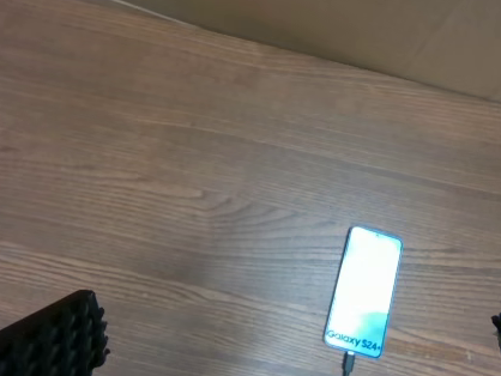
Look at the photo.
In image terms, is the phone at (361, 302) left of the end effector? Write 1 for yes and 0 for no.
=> 0
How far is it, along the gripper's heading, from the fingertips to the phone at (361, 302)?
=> 12.2 in.
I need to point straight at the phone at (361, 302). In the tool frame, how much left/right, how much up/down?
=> Right: 3.5 in, down: 11.7 in.
